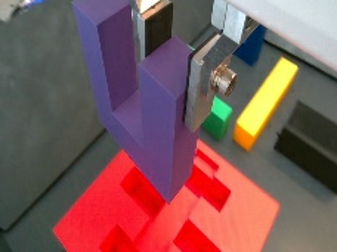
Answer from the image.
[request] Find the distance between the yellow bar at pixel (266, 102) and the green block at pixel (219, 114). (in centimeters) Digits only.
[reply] 10.4
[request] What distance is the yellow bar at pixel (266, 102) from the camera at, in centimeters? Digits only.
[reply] 45.1
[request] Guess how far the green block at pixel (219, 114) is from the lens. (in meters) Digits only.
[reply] 0.428
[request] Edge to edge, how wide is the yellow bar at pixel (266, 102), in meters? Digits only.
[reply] 0.049
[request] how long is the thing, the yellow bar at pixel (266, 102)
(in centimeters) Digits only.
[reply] 20.2
